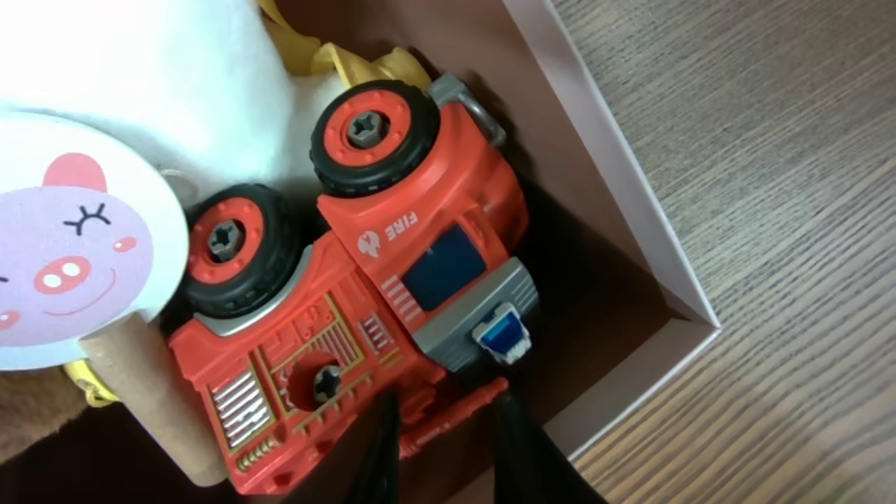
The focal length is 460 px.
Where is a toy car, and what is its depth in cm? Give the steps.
Position in the image: (356, 317)
Endpoints: (179, 366), (524, 204)
Span in pixels = √((524 − 179)² + (366 − 204)²) = 381 px
Real span ≈ 8.8 cm
Distance = focal length × real span / span in pixels = 460 × 8.8 / 381 = 10.6 cm
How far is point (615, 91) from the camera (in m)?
0.181
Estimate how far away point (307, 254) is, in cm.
10.2
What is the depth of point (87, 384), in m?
0.105
